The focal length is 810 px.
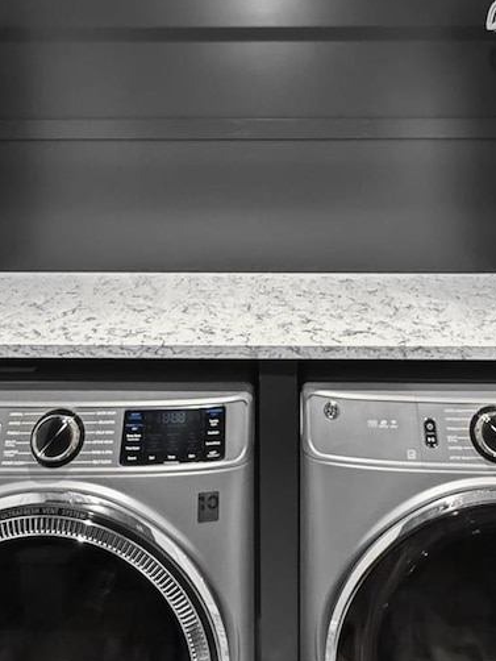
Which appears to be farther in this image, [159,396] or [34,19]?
[34,19]

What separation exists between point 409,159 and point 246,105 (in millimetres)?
474

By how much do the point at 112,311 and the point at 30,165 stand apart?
795mm

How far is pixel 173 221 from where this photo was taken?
2.26 m

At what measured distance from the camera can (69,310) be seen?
1.68m

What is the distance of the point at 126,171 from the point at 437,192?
0.86 metres

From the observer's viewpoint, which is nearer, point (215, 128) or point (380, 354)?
point (380, 354)

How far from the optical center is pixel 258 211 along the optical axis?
2.26m

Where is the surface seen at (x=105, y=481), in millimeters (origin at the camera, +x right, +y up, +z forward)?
(-238, -252, 1356)

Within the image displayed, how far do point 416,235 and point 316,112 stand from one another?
1.44 feet

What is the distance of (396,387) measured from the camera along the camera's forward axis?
142cm

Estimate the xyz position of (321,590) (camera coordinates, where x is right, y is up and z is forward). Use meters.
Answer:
(0.13, -0.44, 1.39)

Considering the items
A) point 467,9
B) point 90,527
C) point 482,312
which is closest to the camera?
point 90,527

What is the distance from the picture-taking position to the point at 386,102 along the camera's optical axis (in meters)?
2.21

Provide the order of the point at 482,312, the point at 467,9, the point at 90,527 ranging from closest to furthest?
the point at 90,527 < the point at 482,312 < the point at 467,9

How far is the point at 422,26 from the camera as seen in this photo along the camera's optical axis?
7.18 ft

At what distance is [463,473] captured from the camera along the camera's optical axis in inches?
52.9

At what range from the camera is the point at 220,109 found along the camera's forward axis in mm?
2230

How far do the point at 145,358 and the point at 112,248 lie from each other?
2.94 feet

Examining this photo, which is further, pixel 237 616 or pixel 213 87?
pixel 213 87

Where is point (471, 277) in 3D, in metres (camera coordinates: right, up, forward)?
(0.61, 0.15, 2.20)

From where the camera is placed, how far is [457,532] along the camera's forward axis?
1334 mm

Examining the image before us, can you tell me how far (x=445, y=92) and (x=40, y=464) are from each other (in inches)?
59.3
